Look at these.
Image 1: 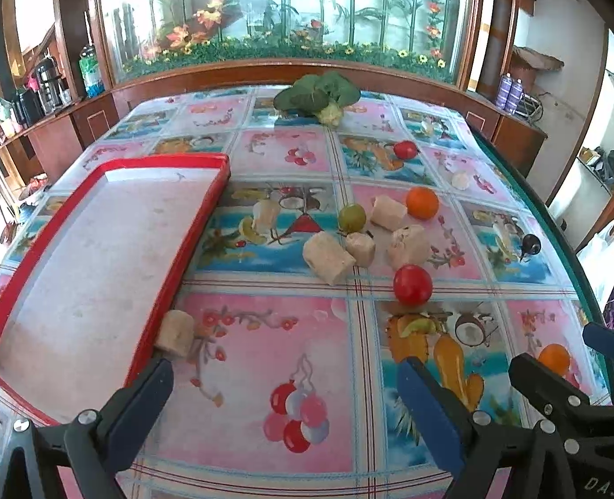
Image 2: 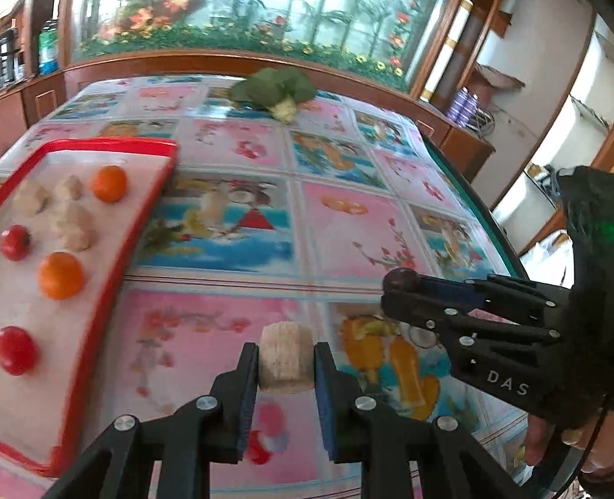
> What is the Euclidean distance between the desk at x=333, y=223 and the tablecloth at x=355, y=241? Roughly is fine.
Estimated: 0.03 meters.
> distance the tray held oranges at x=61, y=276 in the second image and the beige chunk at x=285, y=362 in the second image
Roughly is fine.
Somewhere around 0.15 meters.
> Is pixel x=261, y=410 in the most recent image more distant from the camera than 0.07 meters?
yep
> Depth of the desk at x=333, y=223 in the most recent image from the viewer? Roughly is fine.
I'd estimate 0.26 meters.
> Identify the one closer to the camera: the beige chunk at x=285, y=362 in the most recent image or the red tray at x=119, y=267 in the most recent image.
Closer: the beige chunk
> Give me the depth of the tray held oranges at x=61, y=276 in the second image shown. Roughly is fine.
Looks like 0.12 meters.
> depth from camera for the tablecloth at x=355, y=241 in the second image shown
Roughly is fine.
Around 0.26 meters.
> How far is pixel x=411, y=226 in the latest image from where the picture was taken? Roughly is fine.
Depth: 0.31 meters.
